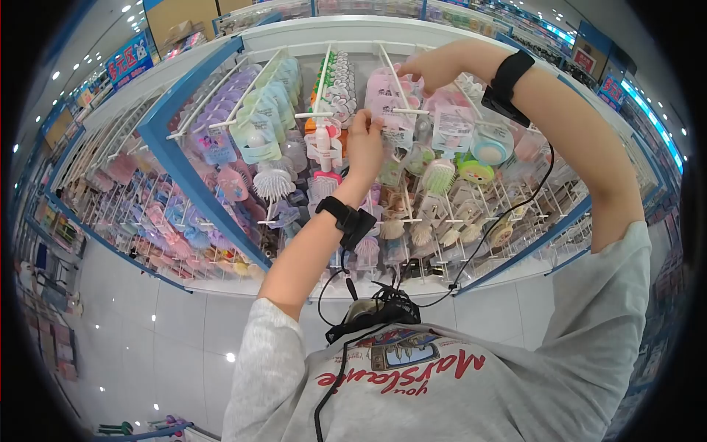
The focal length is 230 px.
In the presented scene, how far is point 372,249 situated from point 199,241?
0.605 m

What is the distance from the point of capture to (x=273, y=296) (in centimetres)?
27.5

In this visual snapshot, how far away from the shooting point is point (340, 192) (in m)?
0.317

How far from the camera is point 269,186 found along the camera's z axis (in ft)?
1.384

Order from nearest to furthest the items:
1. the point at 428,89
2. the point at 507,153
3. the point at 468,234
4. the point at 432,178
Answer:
the point at 428,89, the point at 507,153, the point at 432,178, the point at 468,234

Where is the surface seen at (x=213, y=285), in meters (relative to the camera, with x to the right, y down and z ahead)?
(-0.979, 0.498, 1.299)

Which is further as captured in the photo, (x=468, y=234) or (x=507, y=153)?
(x=468, y=234)

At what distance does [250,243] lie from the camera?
564mm

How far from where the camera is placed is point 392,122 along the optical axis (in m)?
0.353

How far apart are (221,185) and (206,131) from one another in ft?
0.422

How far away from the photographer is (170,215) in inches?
20.65

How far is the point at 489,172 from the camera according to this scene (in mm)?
399

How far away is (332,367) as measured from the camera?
23.2cm

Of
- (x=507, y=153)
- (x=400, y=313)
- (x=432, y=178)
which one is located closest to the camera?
(x=507, y=153)

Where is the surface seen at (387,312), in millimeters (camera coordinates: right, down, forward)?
(85, 246, 519)

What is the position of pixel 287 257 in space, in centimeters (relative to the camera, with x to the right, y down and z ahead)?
(-8.8, 5.9, 29.2)

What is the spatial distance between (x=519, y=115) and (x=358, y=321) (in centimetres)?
51.9

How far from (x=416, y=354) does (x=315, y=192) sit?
13.15 inches

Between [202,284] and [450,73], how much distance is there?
174.4cm

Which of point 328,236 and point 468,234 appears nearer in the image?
point 328,236

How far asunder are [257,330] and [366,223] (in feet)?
0.751

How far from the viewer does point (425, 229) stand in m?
0.663

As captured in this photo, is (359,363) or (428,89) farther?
(428,89)
